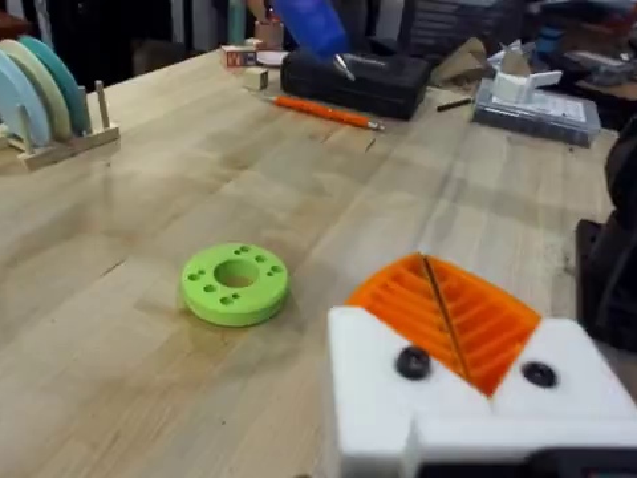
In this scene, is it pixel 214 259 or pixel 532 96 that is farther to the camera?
pixel 532 96

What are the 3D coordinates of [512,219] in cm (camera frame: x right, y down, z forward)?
(22.5, -2.2, 56.5)

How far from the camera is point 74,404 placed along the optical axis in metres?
0.307

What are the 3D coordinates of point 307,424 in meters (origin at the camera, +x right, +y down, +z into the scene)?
(-0.007, 0.121, 0.316)

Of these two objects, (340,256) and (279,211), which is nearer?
(340,256)

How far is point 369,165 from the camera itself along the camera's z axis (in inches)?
25.10

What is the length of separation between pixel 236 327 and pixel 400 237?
21.1cm

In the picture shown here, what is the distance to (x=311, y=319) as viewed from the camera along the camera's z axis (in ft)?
1.293

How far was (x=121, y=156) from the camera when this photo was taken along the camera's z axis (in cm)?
58.1

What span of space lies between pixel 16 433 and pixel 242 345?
0.151 meters

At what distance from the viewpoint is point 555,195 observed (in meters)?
0.629

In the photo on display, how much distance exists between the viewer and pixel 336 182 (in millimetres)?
589

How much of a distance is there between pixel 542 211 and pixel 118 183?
1.626 ft

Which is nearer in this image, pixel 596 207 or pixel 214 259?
pixel 214 259

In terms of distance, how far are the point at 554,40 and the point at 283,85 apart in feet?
2.862

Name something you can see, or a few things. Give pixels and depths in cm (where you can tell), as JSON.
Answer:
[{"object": "screwdriver", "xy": [315, 28]}, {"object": "green ring", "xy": [234, 282]}, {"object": "black case", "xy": [354, 82], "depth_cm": 77.0}]

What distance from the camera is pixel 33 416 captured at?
0.296m

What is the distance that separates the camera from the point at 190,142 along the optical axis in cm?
63.3
